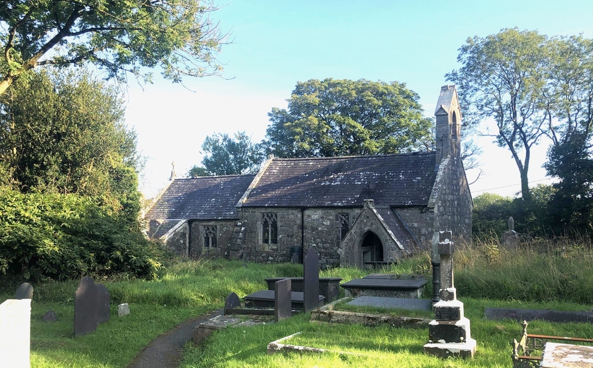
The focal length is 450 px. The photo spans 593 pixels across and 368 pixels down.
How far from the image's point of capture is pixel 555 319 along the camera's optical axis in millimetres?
7949

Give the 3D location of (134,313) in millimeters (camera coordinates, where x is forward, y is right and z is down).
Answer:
(11656, -4226, 3377)

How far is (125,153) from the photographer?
23031 millimetres

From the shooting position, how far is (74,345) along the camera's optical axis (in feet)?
29.0

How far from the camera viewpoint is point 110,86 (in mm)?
20406

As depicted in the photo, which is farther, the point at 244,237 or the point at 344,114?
the point at 344,114

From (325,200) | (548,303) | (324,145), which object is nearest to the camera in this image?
(548,303)

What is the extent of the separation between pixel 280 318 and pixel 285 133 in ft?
98.5

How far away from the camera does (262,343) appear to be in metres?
7.42

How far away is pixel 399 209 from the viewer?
20.8 metres

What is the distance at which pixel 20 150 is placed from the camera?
17.3m

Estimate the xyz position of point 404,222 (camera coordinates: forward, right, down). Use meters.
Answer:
(20.59, 4.98, 1.77)

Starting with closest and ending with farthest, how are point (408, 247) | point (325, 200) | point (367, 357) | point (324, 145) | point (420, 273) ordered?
point (367, 357) → point (420, 273) → point (408, 247) → point (325, 200) → point (324, 145)

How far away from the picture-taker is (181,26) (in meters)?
14.6

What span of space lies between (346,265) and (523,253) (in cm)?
817

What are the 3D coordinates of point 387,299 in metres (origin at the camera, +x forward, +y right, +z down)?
(9.77, 2.00, 2.52)

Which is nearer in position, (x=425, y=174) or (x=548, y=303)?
(x=548, y=303)

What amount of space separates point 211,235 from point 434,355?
21019 millimetres

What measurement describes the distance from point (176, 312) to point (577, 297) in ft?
31.7

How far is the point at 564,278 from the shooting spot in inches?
399

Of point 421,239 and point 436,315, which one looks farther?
point 421,239

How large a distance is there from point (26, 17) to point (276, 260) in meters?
15.3

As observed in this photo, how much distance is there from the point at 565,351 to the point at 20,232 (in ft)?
47.9
